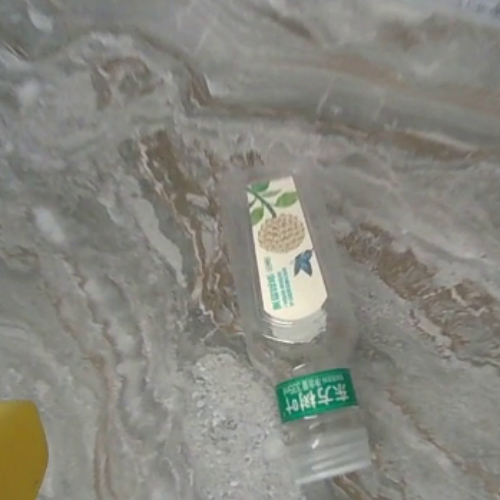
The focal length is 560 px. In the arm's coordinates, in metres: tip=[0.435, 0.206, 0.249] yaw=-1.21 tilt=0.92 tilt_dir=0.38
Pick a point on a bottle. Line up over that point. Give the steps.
Bottle: at (298, 318)
Going straight down, the gripper lands at: (330, 473)
Error right in the image ≈ -0.013 m
Error up in the image ≈ 0.068 m
Image right, in the arm's axes = (cos(yaw), sin(yaw)) = (cos(-1.21), sin(-1.21)) = (0.353, -0.936)
Image up, in the arm's axes = (-sin(yaw), cos(yaw)) = (0.936, 0.353)
Move = error right × image right + error up × image up = -0.013 × (0.353, -0.936) + 0.068 × (0.936, 0.353) = (0.059, 0.036) m
Target = tip + move = (0.435, 0.206) + (0.059, 0.036) = (0.494, 0.242) m
Length of the move = √(0.059² + 0.036²) = 0.069 m
Lined up before the move (within 0.02 m)? 0.069 ≥ 0.02, so no
